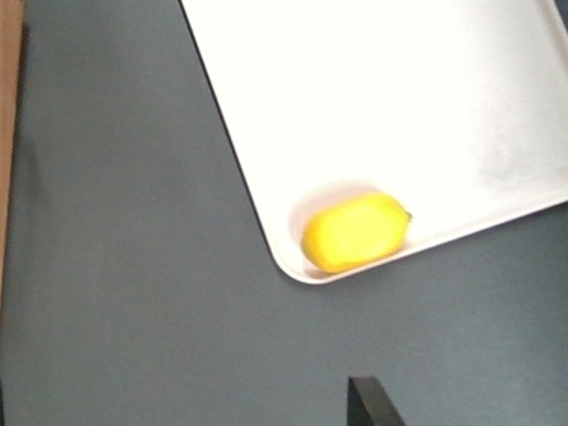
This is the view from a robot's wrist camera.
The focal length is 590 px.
How long is it, the small yellow fruit? [metres] Leave out the unit. -> 0.081
Does the small yellow fruit measure less than 0.025 m from side to side? Write 1 for yes and 0 for no. -> 0
Camera distance of the small yellow fruit? [metres] Leave out the unit. -> 0.421
